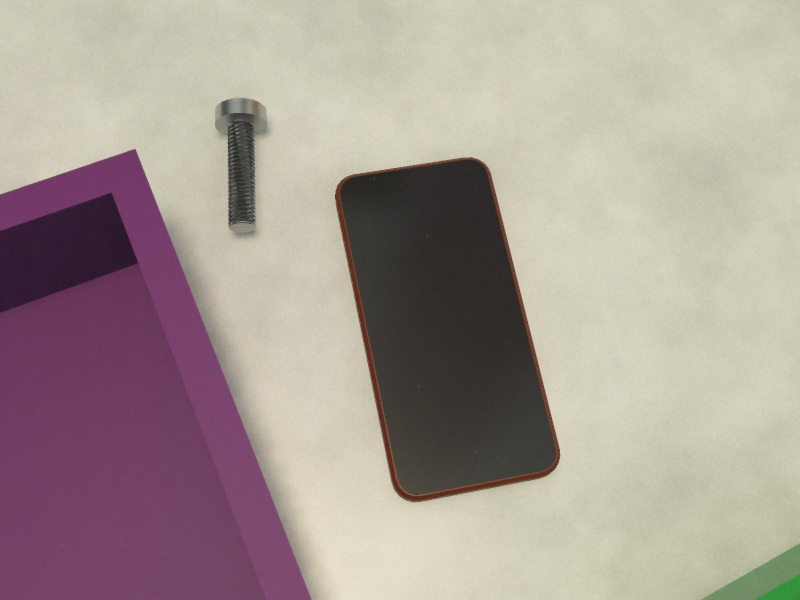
What's the as-the-crow-flies distance from the bolt at (241, 156) to the phone at (444, 330)?
a. 7.0 cm b. 11.5 cm
b.
The phone at (444, 330) is how far from the camera?
a. 16.5 cm b. 46.4 cm c. 27.7 cm
b.
Tell me the distance between the camera and point (478, 309).
a. 22.0 cm b. 46.8 cm c. 99.7 cm
b.
Tell me how far into the scene the bolt at (241, 156) sits, measured from the camera.
a. 33.5 cm b. 47.4 cm
b.
Camera-to-point (438, 172) range?
a. 27.5 cm b. 48.8 cm c. 15.5 cm d. 86.4 cm
b.
How far away does point (414, 497) sit from the point where this was shot?
a. 30.1 cm b. 44.1 cm
b.
Is point (184, 549) further back in the scene than point (529, 45)?
a. No b. Yes
a.
Please give distance of point (529, 45) from point (389, 377).
a. 17.9 cm b. 37.9 cm c. 80.0 cm
a.
